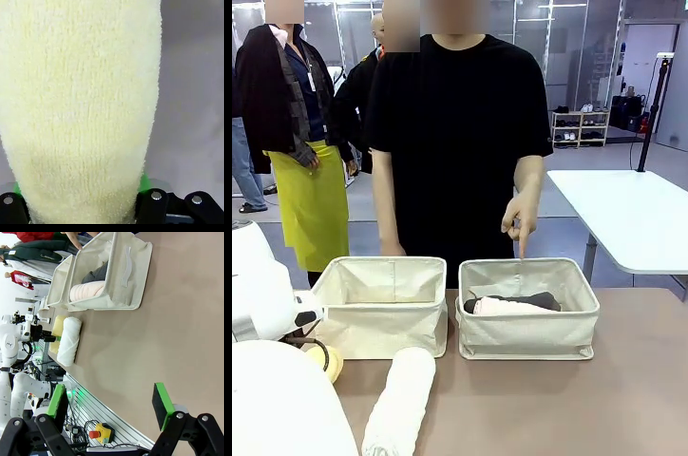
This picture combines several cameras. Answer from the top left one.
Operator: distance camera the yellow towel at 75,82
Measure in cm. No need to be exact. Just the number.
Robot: 8
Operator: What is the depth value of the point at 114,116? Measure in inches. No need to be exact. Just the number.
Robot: 3
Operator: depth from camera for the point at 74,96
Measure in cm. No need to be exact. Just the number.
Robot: 8
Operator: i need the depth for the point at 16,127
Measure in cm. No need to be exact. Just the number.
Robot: 9
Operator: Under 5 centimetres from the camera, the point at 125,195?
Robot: no
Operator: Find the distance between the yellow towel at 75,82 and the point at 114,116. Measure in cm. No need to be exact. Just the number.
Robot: 2
